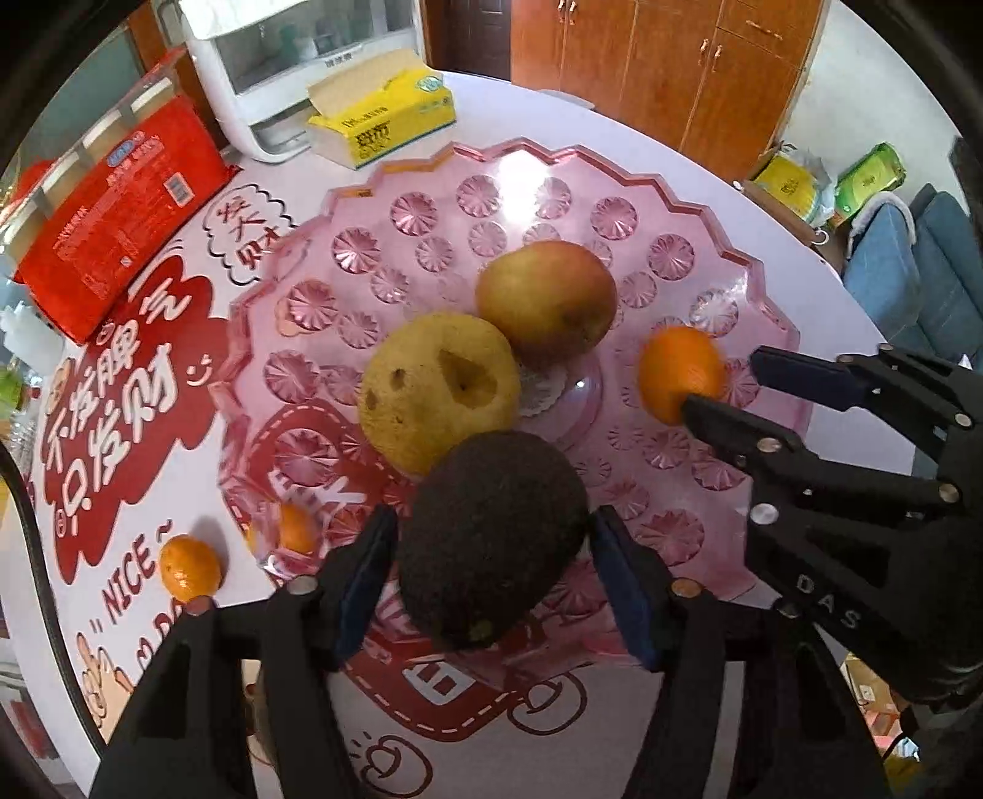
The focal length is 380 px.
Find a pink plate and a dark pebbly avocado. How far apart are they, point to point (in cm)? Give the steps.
Pink plate: at (411, 236), depth ≈ 20.6 cm
Dark pebbly avocado: at (496, 525), depth ≈ 8.6 cm
Gap across the image ≈ 14.2 cm
Depth gap = 20.6 − 8.6 = 12.0 cm
Straight-line distance = √(gap across the image² + depth gap²) = √(14.2² + 12.0²) = 18.6 cm
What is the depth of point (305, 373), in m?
0.168
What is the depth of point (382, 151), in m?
0.296
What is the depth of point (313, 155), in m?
0.319
